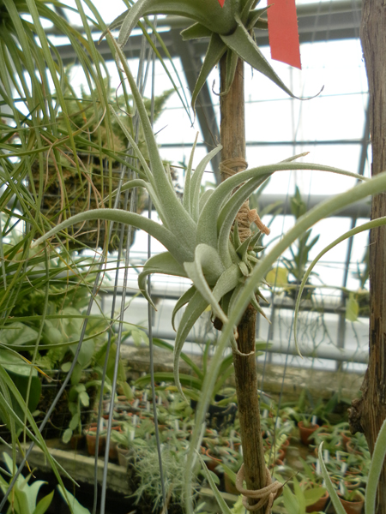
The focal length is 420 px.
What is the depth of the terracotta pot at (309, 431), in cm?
186.2
